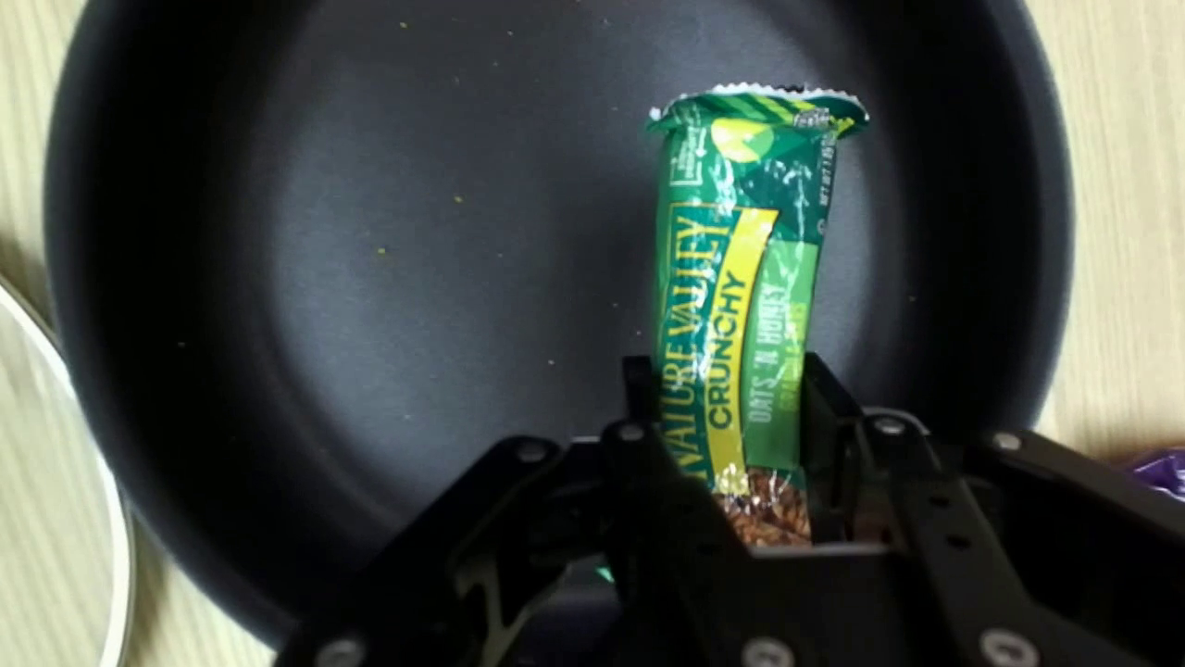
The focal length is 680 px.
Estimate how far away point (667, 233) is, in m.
0.154
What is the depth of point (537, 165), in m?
0.237
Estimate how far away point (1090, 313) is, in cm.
25.8
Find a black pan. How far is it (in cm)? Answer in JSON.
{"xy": [352, 174], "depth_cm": 23.3}
